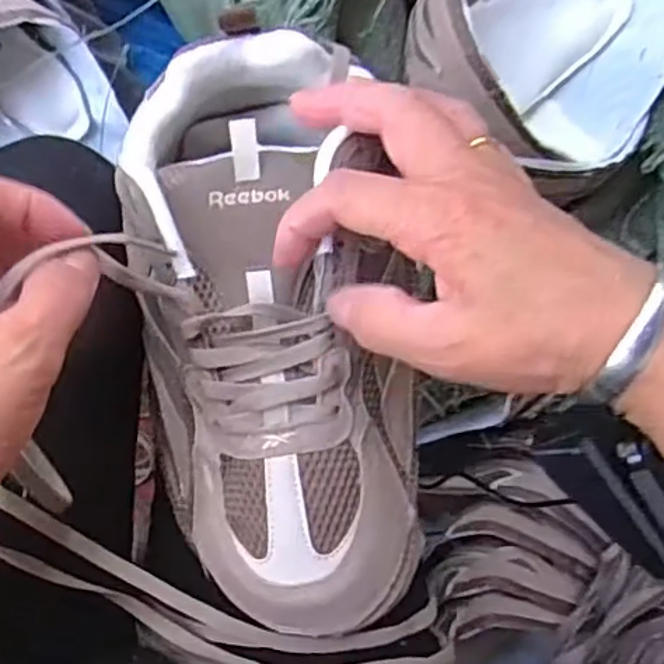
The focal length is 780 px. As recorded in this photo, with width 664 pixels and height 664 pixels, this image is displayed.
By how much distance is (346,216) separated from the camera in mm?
284

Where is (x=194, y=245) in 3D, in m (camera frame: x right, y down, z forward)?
(-0.059, -0.036, 0.330)

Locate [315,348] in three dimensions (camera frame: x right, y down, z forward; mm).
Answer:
(-8, 7, 321)

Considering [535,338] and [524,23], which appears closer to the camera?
[535,338]

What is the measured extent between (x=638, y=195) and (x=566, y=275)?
46.1 cm

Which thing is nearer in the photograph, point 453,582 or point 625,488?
point 625,488

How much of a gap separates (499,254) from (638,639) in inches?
19.28

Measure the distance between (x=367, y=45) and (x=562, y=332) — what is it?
37.6cm

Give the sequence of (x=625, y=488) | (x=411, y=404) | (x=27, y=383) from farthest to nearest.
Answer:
(x=411, y=404) > (x=625, y=488) > (x=27, y=383)

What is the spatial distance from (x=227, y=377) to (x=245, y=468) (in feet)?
0.129

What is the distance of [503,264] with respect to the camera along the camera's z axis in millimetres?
261

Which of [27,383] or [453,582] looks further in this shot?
[453,582]

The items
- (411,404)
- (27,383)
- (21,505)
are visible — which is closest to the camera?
(27,383)

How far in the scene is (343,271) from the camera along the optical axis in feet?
1.060

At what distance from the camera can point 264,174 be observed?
336 mm

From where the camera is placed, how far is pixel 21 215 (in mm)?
276

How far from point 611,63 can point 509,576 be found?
0.422m

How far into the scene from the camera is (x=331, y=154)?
310mm

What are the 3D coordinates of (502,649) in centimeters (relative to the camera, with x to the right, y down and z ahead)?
(17.5, 33.1, 80.7)

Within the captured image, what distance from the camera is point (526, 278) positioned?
0.852 feet

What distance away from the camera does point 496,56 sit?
2.045ft

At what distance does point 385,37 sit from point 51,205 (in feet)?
1.196

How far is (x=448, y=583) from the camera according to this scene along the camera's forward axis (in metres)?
0.724
